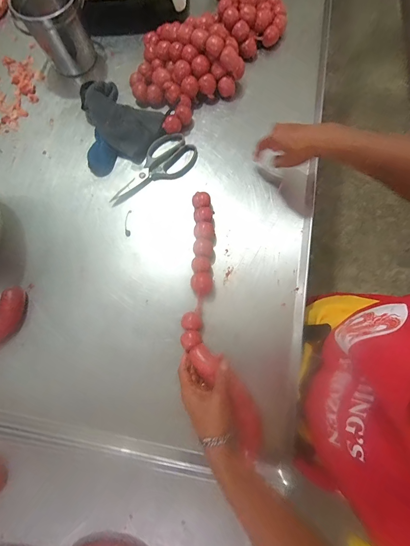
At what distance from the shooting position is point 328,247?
139.4 centimetres

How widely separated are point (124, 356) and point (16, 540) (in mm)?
327

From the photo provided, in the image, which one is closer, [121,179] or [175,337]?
[175,337]

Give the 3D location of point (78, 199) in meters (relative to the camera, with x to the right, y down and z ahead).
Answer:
(-0.261, -0.153, 0.594)

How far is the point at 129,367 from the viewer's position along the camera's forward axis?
509 millimetres

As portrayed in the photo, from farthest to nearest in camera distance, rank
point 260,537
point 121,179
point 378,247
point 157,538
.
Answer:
point 378,247
point 121,179
point 157,538
point 260,537

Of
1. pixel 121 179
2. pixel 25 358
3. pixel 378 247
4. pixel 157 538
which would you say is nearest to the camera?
pixel 157 538

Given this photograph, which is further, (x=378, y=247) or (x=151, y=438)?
(x=378, y=247)

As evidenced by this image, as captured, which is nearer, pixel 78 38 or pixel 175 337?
pixel 175 337

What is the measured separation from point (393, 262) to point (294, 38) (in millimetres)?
1098

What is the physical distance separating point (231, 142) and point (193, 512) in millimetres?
682

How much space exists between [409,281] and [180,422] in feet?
4.206

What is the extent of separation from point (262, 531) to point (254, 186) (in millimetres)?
537

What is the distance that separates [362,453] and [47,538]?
51.5 cm

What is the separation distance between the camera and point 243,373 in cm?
49.9

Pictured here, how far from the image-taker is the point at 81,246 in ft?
1.866

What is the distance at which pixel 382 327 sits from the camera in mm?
286

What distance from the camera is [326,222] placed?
140.4 cm

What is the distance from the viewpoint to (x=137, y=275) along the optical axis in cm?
54.9

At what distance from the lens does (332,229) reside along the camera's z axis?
55.29 inches

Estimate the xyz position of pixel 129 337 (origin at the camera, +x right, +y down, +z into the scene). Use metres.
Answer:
(-0.137, 0.118, 0.524)

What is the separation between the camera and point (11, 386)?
505 millimetres

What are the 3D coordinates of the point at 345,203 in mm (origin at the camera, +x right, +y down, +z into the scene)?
(683, -338, 1391)
